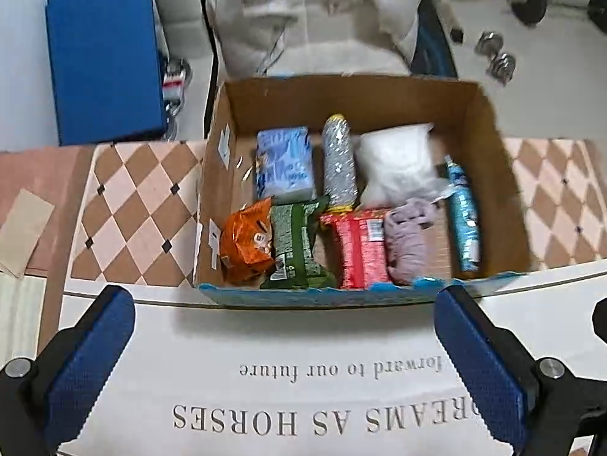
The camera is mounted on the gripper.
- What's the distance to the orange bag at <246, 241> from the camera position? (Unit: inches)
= 16.2
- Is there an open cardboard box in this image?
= Yes.
